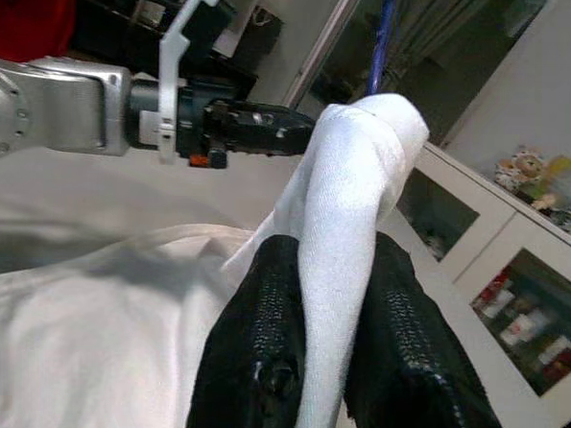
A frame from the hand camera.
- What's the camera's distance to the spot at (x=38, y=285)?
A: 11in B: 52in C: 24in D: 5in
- A
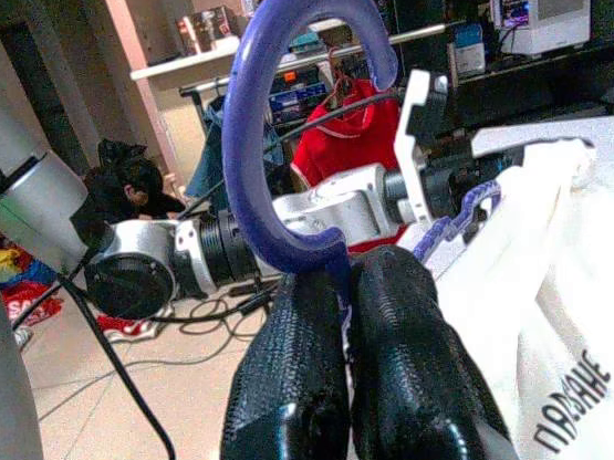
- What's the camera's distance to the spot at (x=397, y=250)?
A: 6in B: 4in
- B
